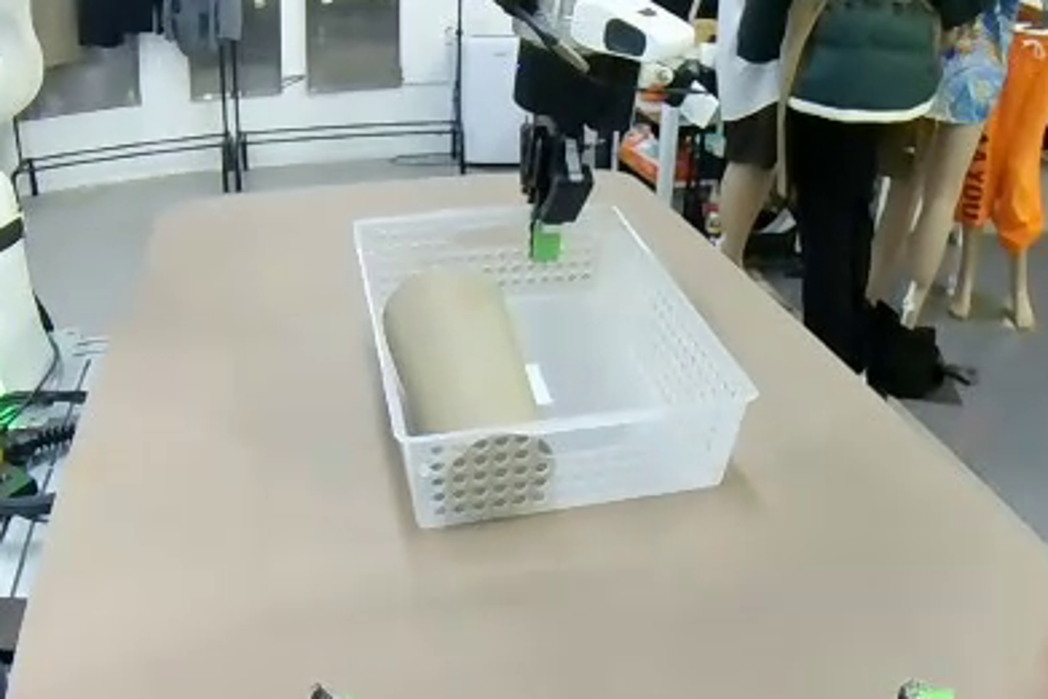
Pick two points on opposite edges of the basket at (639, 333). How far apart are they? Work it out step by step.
Real span ≈ 20.9 cm
Opposite edges: (383, 376), (709, 328)
Apparent span = √((709 − 383)² + (376 − 328)²) = 330 px
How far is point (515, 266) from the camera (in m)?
0.772
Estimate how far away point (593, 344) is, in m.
0.773
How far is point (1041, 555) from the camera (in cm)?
57.4
